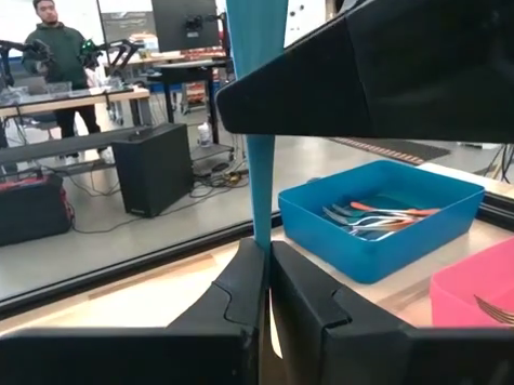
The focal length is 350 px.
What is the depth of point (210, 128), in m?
3.734
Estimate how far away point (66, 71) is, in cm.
272.7
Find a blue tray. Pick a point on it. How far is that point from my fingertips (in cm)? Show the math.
Where the fingertips would meet: pixel (267, 254), depth ≈ 11.0 cm
Blue tray: pixel (384, 180), depth ≈ 64.9 cm
Forward = object depth − fingertip depth = 64.9 − 11.0 = 53.9 cm
Right of the fingertips ≈ 26.8 cm
Down from the fingertips ≈ -4.5 cm
Straight-line distance = √(forward² + right² + down²) = √(53.9² + 26.8² + (-4.5)²) = 60.4 cm
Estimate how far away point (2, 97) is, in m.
2.578
